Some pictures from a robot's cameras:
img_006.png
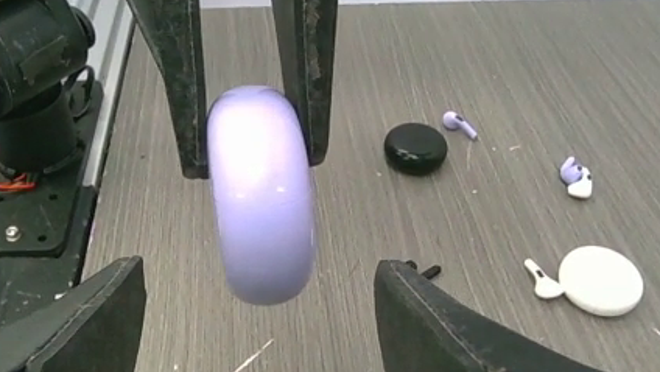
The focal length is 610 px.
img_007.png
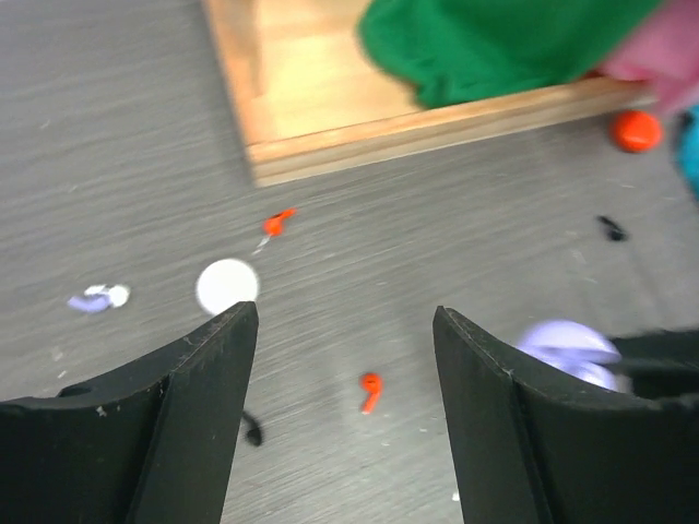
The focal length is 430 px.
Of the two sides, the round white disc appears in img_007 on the left.
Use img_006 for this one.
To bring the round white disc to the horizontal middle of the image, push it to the left.
